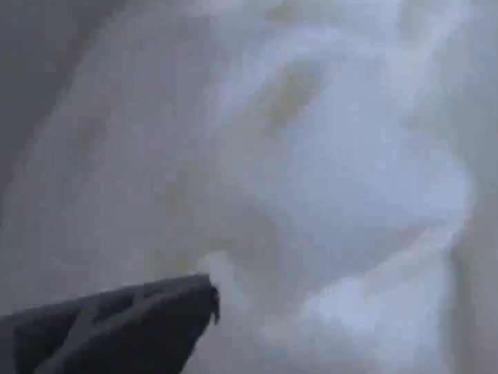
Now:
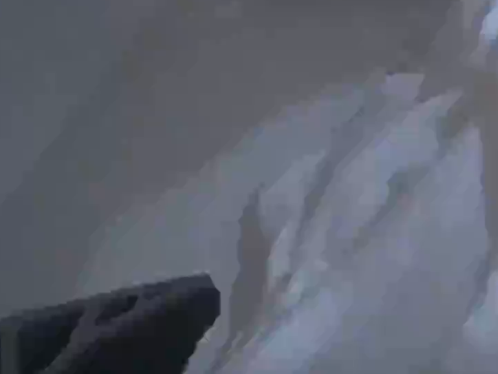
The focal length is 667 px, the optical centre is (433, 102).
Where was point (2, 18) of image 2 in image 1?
out of view
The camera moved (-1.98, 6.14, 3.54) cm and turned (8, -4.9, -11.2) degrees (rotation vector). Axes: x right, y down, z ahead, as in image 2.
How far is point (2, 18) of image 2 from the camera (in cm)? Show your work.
Match in image 1: out of view, so can't triangulate
Depth ≈ 49.5 cm
